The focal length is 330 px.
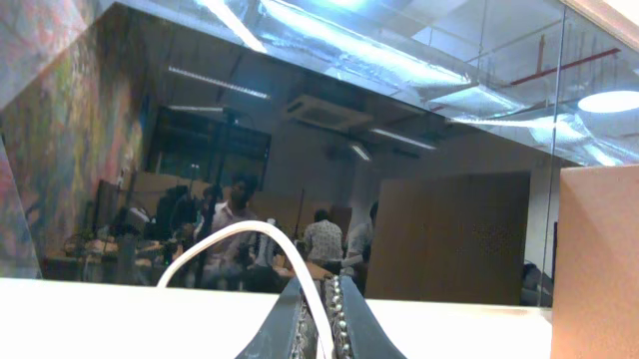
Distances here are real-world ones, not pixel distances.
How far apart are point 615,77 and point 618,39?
21.8 cm

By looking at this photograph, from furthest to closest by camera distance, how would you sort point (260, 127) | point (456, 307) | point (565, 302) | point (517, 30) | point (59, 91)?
point (517, 30)
point (565, 302)
point (456, 307)
point (260, 127)
point (59, 91)

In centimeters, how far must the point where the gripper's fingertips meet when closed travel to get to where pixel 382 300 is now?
64.4

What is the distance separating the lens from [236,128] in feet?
2.134

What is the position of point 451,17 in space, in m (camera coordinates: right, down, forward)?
(0.472, -0.592, 1.168)

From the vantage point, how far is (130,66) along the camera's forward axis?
575 millimetres

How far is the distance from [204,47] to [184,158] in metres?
0.232

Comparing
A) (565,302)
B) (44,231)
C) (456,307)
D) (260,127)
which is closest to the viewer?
(44,231)

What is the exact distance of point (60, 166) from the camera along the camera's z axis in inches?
19.55

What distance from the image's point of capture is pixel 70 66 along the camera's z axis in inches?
20.69

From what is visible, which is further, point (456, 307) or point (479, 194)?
point (479, 194)

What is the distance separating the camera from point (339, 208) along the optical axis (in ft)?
2.383

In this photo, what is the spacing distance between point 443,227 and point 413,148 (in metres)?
0.222

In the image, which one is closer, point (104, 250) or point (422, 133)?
point (104, 250)

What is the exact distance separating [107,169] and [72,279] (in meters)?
0.177

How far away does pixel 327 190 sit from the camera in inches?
28.39

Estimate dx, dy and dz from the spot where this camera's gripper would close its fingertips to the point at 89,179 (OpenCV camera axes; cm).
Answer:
(-37.2, -3.6, 42.0)

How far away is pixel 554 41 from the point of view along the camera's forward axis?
4.201 feet

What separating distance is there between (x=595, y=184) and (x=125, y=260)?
3.471 ft

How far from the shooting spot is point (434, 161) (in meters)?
0.863

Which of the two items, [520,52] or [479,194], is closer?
[479,194]

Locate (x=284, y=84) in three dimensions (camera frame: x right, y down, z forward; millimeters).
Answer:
(-83, -211, 713)

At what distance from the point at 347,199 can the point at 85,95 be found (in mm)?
530

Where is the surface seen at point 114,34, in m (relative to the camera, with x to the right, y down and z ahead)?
(-0.368, -0.259, 0.568)

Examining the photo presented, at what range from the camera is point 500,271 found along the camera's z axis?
2.943ft

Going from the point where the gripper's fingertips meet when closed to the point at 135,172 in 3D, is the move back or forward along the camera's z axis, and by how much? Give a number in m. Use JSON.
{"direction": "forward", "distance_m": 0.457}

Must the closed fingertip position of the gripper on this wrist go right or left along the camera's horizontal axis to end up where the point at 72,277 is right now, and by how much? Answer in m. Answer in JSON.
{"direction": "left", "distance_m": 0.374}
